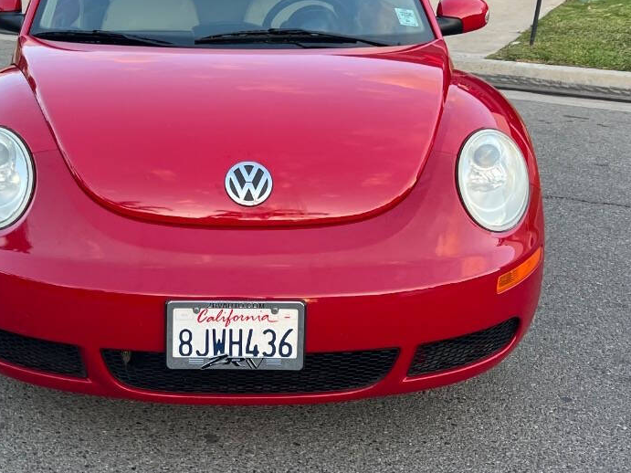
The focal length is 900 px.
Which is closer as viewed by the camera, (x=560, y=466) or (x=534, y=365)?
(x=560, y=466)

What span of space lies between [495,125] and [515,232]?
0.39 metres

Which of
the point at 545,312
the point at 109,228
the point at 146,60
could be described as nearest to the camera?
the point at 109,228

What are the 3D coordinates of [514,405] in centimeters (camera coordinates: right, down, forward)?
(62, 52, 297)

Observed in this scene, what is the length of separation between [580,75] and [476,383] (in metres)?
5.21

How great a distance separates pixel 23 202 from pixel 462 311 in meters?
1.20

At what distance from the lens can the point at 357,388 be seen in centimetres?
245

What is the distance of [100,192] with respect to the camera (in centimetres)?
236

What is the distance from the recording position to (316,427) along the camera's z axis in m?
2.78

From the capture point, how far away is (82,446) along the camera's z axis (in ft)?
8.50

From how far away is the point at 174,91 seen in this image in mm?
2671

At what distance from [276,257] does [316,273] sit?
0.35ft

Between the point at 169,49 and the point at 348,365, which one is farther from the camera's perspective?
the point at 169,49

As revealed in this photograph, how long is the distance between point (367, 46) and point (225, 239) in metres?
1.19

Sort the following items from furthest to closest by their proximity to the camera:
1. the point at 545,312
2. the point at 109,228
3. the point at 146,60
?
1. the point at 545,312
2. the point at 146,60
3. the point at 109,228

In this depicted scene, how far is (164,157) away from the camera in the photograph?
7.98ft

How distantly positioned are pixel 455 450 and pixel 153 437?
870mm

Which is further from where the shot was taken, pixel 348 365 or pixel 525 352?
pixel 525 352

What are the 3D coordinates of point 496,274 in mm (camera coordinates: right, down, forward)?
(474, 97, 2479)

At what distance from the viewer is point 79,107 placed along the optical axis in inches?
102

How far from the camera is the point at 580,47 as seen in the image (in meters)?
8.50

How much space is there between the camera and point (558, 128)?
633 cm

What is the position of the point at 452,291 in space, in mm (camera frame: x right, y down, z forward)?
(349, 139, 2404)
